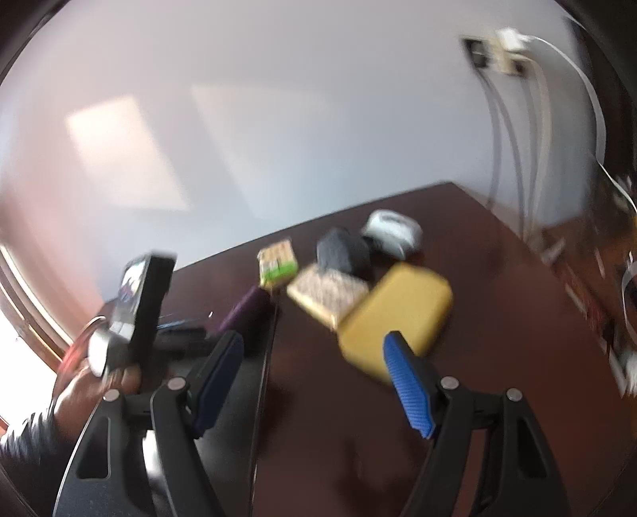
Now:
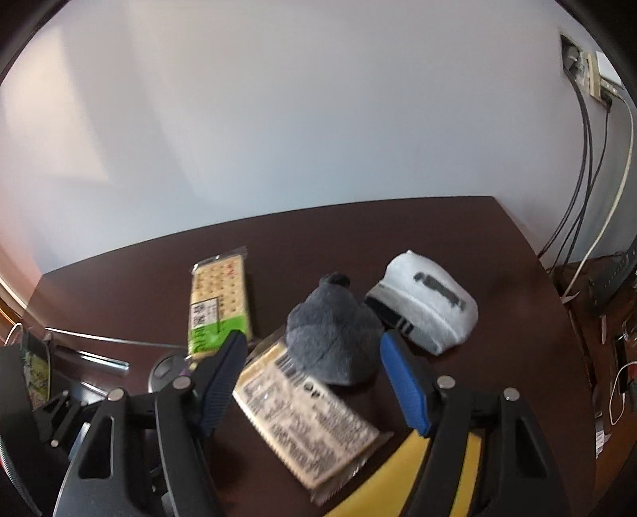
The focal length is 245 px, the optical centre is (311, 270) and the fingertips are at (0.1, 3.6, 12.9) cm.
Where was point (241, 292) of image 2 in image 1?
[290, 253]
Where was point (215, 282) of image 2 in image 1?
[274, 253]
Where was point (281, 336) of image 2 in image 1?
[315, 261]
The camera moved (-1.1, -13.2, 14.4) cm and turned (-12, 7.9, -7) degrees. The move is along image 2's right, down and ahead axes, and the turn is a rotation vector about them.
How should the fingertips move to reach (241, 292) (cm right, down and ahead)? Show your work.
In image 1: (290, 253)
Lens distortion: small
With the camera's turn undone = (290, 253) rotated by (12, -7.9, 7) degrees = (259, 194)
Parallax in y = 194 - 292 = -98 px
Pixels from centre = 194 - 270 = -76 px
Depth = (focal length * move down - pixels from centre * move ahead) / parallax = (245 * (-13.2) - (-76) * 14.4) / (-98) = (-3234 - (-1094.4)) / (-98) = -2139.6 / (-98) = 21.8 cm
Right of the camera: about -6.5 cm
Down from the camera: about 2.0 cm
Offset = (right, down, depth) - fingertips = (-6.5, 2.0, 21.8) - (0.1, 3.6, 12.9) = (-6.6, -1.6, 8.9) cm
Between the fingers? no
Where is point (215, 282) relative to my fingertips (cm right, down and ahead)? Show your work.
In image 1: (274, 253)
Lens distortion: small
With the camera's turn undone = (274, 253) rotated by (12, -7.9, 7) degrees = (242, 192)
Parallax in y = 192 - 282 = -90 px
Pixels from centre = 192 - 270 = -78 px
Depth = (focal length * move down - pixels from centre * move ahead) / parallax = (245 * (-13.2) - (-78) * 14.4) / (-90) = (-3234 - (-1123.2)) / (-90) = -2110.8 / (-90) = 23.5 cm
Right of the camera: about -9.8 cm
Down from the camera: about 1.1 cm
Offset = (right, down, depth) - fingertips = (-9.8, 1.1, 23.5) - (0.1, 3.6, 12.9) = (-9.9, -2.5, 10.6) cm
Between the fingers? no
